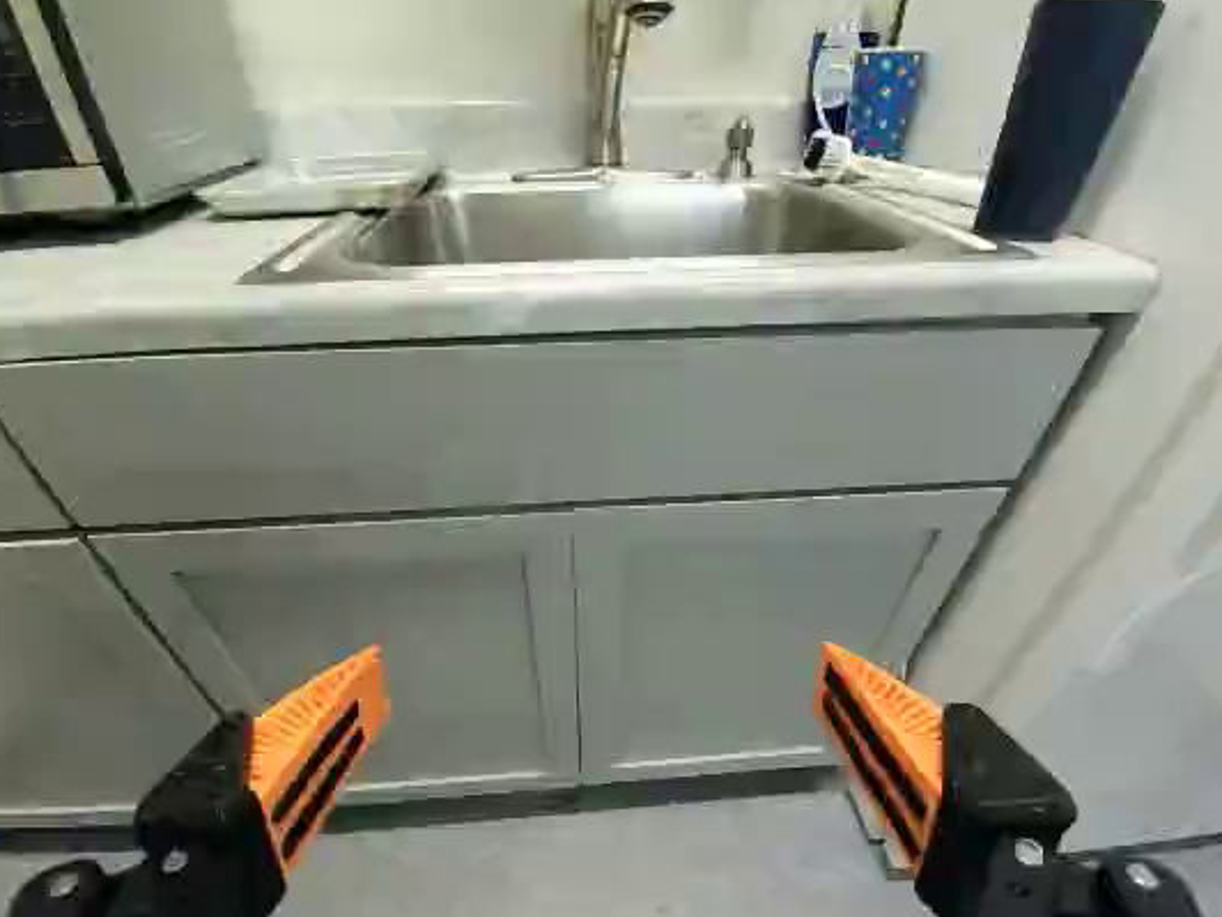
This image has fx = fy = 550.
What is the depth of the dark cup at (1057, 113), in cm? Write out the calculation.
Real span ≈ 8.2 cm
Opposite edges: (1011, 95), (1109, 134)
Span in the image = √((1109 - 1011)² + (134 - 95)²) = 105 px
Distance from the camera = focal length × real span / span in the image = 550 × 8.2 / 105 = 43.0 cm
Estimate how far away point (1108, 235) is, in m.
0.467
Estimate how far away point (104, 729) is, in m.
0.684
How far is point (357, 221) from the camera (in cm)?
56.3
